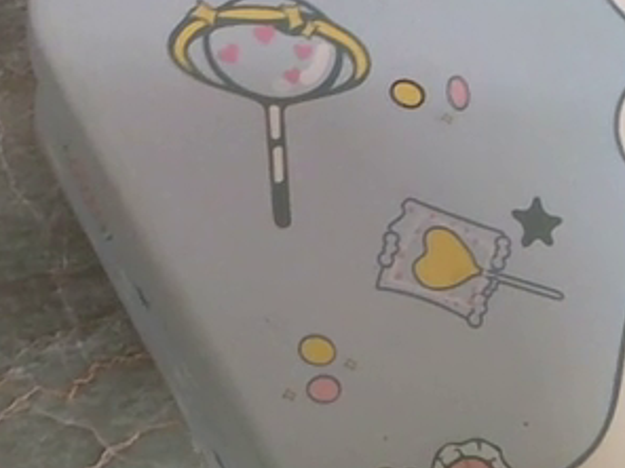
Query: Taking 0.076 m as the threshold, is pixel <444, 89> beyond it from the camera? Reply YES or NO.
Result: YES
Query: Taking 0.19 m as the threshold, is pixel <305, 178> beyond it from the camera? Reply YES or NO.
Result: NO
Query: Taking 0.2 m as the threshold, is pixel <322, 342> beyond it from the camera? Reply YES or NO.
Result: NO
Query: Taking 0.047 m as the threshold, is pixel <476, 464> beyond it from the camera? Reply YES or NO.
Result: YES
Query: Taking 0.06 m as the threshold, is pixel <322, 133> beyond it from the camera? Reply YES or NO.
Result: YES
